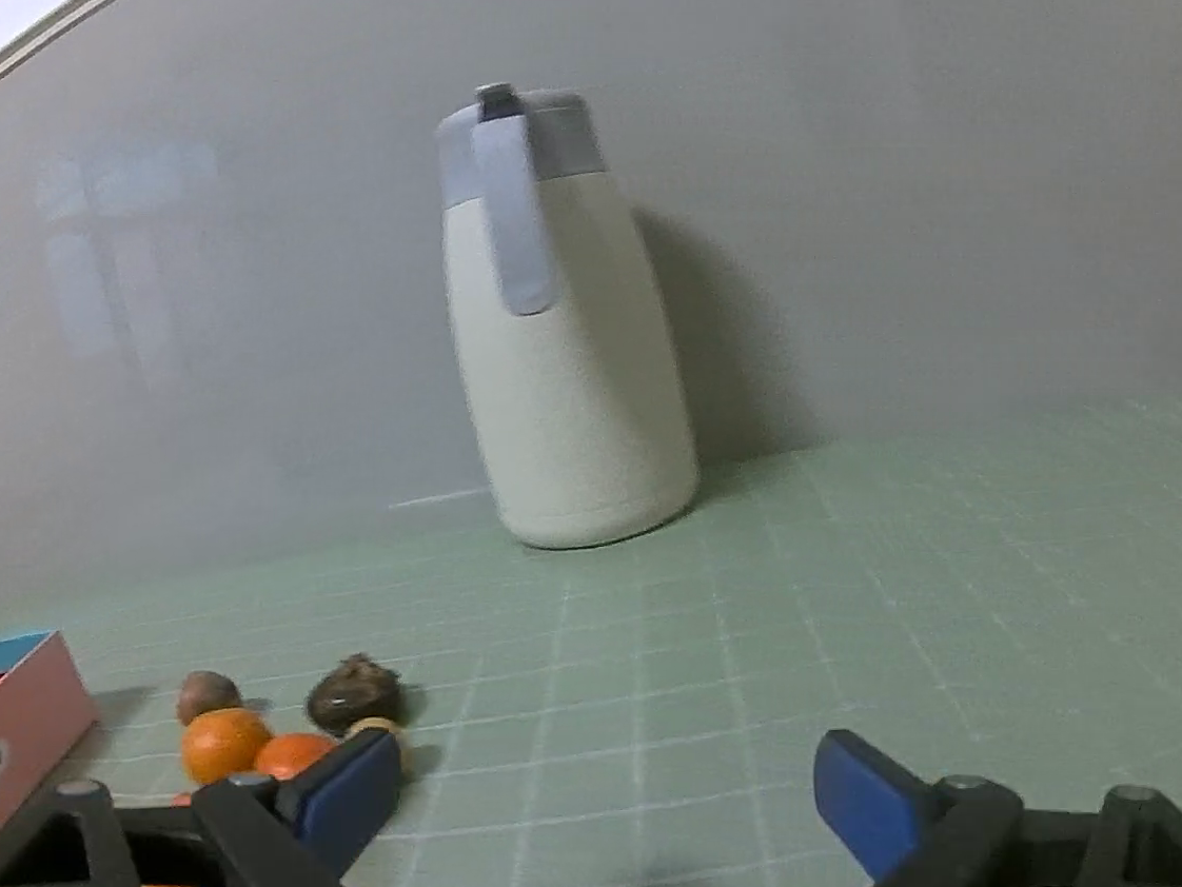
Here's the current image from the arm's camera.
If a banner gradually covered the image from the bottom up, which of the white thermos jug or the peeled orange fruit @ <221, 740> would be hidden first?
the peeled orange fruit
If the robot turns its camera a little to the left, does the colourful box @ <5, 734> move toward the middle of the view?
yes
For a time-of-flight sensor at the lens, would the white thermos jug or the peeled orange fruit @ <221, 740> return its echo earlier? Answer the peeled orange fruit @ <221, 740> or the white thermos jug.
the peeled orange fruit
Using a camera frame where z increases straight out from the lens, is the z value of the peeled orange fruit @ <221, 740> smaller than that of the white thermos jug?
yes
If a grasp were aimed at the exact centre of this view, on which side of the gripper would the colourful box @ <5, 734> be, left or right?
left
Suppose the peeled orange fruit @ <221, 740> gets carried past the white thermos jug to its far side. Would it go right or left across the image?
right
